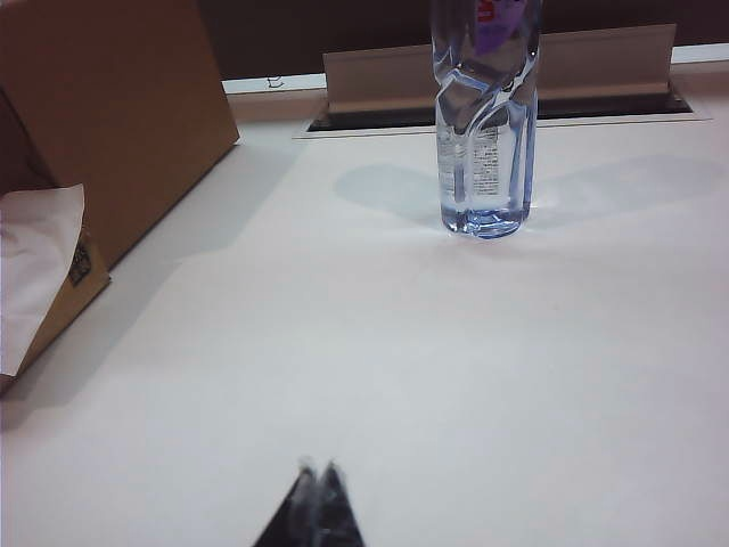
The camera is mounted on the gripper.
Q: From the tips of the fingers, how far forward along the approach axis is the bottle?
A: Roughly 0.251 metres
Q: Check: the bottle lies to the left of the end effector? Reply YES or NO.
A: NO
